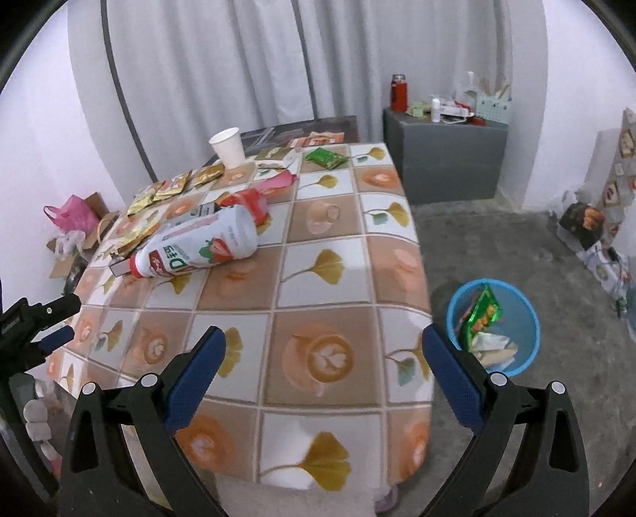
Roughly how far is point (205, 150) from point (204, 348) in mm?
1315

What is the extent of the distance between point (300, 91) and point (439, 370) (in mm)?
1121

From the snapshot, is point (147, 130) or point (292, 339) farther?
point (147, 130)

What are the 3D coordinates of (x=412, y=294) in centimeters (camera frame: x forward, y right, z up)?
(19.4, 7.3, -2.8)

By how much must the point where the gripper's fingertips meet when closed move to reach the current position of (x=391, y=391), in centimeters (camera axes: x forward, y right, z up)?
(1.8, 4.5, -5.2)

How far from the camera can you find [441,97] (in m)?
0.918

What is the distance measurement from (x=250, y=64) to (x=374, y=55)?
56.2 centimetres

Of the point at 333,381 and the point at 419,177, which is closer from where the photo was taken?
the point at 333,381

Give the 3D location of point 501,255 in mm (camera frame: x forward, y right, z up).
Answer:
(787, 699, 22)

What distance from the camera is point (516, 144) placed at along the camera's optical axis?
0.828 m

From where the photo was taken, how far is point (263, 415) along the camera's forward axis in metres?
0.146

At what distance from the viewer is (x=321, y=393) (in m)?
0.154

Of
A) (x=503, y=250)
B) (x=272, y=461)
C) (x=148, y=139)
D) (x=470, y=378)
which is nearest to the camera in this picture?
(x=470, y=378)

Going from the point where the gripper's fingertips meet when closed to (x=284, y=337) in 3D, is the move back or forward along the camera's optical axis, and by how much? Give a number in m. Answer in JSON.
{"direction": "forward", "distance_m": 0.057}

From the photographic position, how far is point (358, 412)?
0.141 m

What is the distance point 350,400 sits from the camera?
14.8 centimetres

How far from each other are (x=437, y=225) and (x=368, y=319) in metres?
0.902

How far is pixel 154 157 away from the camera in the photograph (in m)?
1.047

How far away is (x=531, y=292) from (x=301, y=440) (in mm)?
921

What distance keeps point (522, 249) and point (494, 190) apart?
0.385m

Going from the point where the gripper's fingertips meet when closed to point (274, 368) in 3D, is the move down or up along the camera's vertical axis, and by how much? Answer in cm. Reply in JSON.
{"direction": "down", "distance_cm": 4.3}

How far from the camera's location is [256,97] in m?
0.961

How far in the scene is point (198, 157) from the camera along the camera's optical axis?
3.602 feet

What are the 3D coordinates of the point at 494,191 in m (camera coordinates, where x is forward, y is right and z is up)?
(1.016, 0.881, 0.362)

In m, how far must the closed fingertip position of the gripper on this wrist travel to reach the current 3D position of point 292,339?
0.066

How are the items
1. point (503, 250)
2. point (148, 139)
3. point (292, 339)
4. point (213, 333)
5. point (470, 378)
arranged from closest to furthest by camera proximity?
point (470, 378) < point (213, 333) < point (292, 339) < point (503, 250) < point (148, 139)

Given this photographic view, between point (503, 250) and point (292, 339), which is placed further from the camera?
point (503, 250)
